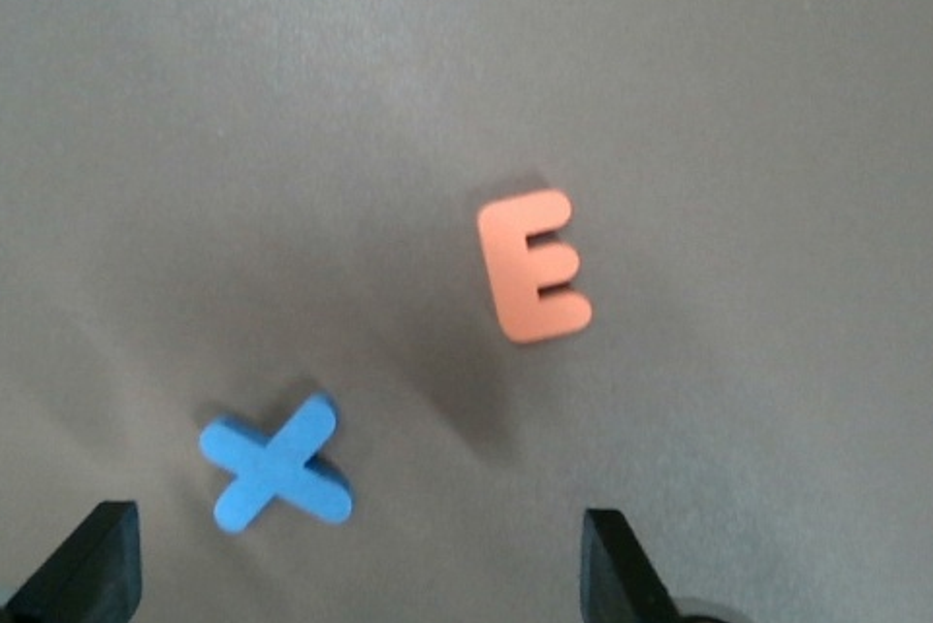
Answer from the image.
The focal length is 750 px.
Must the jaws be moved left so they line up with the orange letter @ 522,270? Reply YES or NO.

NO.

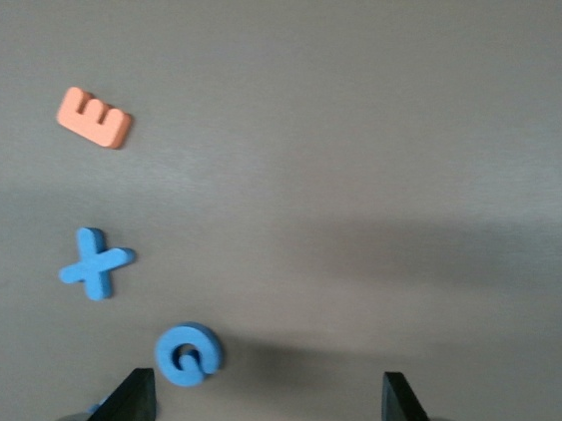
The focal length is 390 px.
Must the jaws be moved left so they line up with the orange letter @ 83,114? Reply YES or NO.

YES.

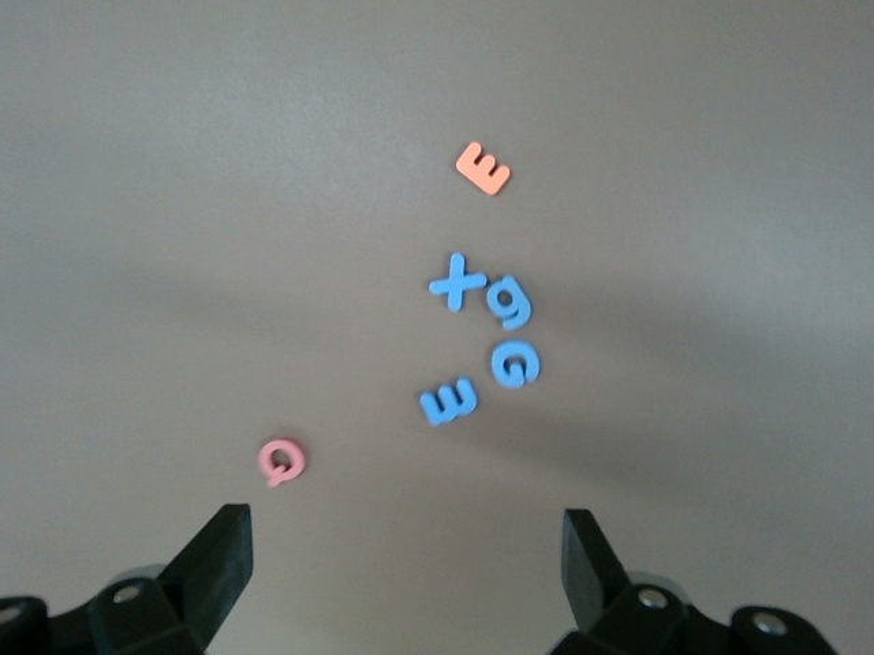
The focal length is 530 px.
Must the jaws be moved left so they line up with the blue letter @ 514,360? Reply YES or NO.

NO.

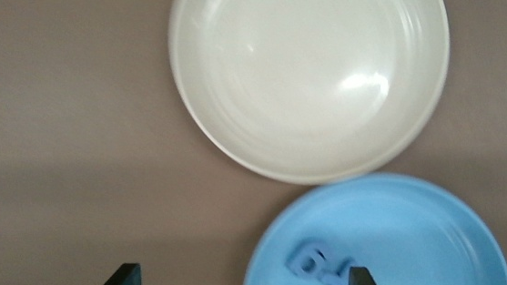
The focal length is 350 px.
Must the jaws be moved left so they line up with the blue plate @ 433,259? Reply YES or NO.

NO.

